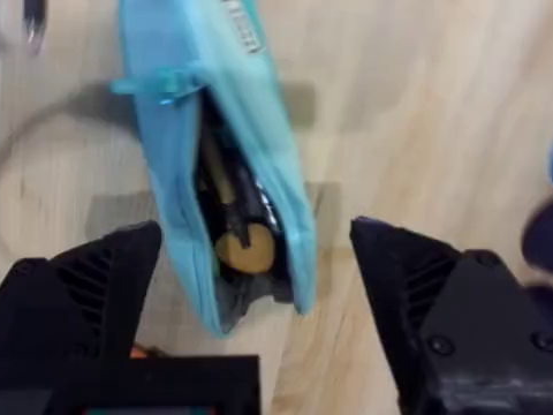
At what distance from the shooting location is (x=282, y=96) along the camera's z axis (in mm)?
297

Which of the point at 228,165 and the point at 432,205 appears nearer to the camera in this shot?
the point at 228,165

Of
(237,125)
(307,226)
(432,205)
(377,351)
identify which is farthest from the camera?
(377,351)

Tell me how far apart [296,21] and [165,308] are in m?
0.233

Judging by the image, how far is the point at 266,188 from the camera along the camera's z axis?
21.4 cm

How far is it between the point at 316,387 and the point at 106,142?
0.916 ft

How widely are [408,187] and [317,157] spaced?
83 mm

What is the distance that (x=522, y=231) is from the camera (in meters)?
0.388

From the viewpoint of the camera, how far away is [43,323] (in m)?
0.138

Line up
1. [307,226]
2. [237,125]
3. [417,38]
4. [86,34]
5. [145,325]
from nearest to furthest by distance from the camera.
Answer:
[237,125]
[307,226]
[86,34]
[417,38]
[145,325]

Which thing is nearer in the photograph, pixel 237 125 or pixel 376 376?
pixel 237 125

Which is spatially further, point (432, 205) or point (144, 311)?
point (432, 205)

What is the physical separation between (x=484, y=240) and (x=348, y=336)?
146 millimetres

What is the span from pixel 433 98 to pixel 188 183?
8.48 inches

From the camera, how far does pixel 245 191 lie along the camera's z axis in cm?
27.2

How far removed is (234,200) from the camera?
0.894 feet

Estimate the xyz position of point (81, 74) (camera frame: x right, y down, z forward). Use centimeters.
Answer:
(-12.5, -8.5, 26.2)

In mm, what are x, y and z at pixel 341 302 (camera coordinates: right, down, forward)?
(55, 81, 366)

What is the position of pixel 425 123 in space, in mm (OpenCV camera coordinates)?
(115, -65, 331)

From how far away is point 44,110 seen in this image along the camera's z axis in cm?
26.3

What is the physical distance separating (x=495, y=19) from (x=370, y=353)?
29.1 cm

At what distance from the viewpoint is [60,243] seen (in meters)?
0.293

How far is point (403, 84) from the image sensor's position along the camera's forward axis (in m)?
0.317
